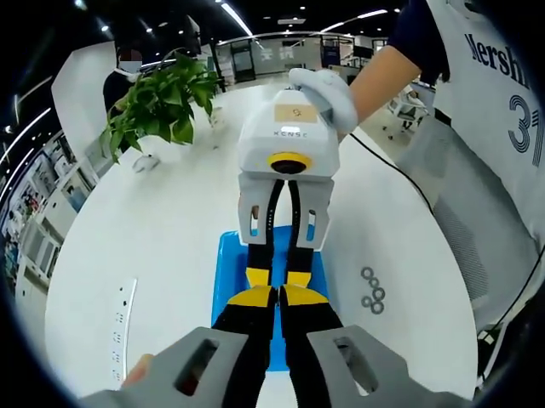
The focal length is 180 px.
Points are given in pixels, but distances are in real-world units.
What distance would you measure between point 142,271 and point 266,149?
0.32 m

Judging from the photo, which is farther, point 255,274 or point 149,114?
point 149,114

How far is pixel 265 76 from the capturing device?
498.7 cm

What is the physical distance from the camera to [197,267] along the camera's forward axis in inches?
9.76

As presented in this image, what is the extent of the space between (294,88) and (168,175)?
46.6 centimetres

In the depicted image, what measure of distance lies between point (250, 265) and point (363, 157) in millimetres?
384

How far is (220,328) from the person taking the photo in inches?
2.24

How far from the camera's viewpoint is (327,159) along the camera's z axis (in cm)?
10.6

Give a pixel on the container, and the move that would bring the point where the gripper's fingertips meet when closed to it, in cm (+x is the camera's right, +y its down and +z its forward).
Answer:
(222,280), offset (-6.5, 3.1, 7.2)

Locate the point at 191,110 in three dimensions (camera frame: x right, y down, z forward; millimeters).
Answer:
(-232, -259, 406)

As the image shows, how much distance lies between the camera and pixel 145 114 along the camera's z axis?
0.31 meters

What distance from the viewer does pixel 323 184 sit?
0.15 meters

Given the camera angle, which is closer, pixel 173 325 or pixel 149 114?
pixel 173 325

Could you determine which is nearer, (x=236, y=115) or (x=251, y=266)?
(x=251, y=266)

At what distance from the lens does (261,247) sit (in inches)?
5.95

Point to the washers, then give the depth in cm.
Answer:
[378, 293], 18.8 cm

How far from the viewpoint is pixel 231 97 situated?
3.589 ft

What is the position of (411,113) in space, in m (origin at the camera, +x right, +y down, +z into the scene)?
(1.612, -1.072, 1.458)

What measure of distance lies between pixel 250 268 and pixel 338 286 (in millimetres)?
131
